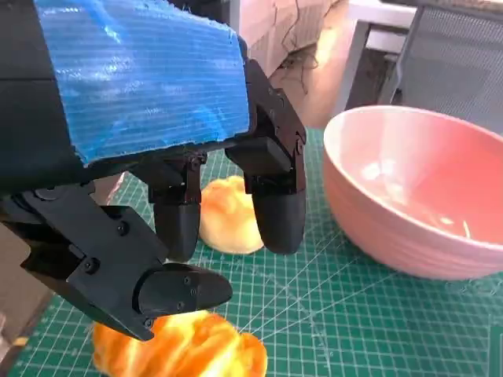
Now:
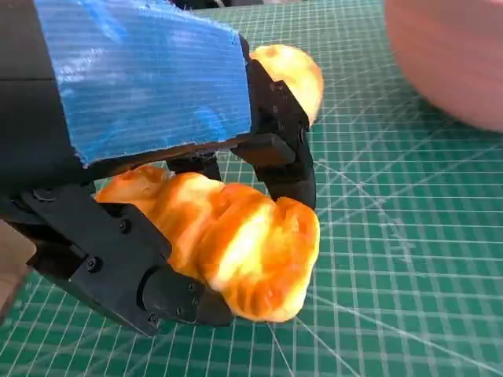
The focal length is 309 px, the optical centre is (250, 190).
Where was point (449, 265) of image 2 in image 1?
[356, 371]
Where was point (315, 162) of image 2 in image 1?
[266, 277]
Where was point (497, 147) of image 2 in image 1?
[394, 276]
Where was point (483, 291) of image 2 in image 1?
out of view
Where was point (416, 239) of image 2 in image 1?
[335, 349]
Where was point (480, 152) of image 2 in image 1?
[382, 279]
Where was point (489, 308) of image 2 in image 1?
out of view
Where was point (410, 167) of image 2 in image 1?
[335, 287]
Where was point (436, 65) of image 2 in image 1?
[353, 222]
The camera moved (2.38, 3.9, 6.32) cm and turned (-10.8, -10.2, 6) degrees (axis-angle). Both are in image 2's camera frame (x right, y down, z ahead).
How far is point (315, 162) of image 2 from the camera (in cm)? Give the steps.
Match in image 1: (266, 277)
Lens distortion: small
Corrected for the turn = (266, 277) rotated by (10.8, 10.2, -6) degrees = (327, 213)
Disparity in y = 213 - 162 = 51 px
Pixels from centre = 213 - 190 = 23 px
Depth = (focal length * move down - pixels from centre * move ahead) / disparity = (309 * 3.9 - 23 * 6.32) / 51 = (1205.1 - 145.36) / 51 = 1059.74 / 51 = 20.8 cm
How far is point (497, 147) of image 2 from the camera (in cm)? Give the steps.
Match in image 1: (394, 276)
Lens distortion: small
Corrected for the turn = (394, 276) rotated by (10.8, 10.2, -6) degrees = (468, 202)
Disparity in y = 202 - 147 = 55 px
Pixels from centre = 202 - 190 = 12 px
Depth = (focal length * move down - pixels from centre * move ahead) / disparity = (309 * 3.9 - 12 * 6.32) / 55 = (1205.1 - 75.84) / 55 = 1129.26 / 55 = 20.5 cm
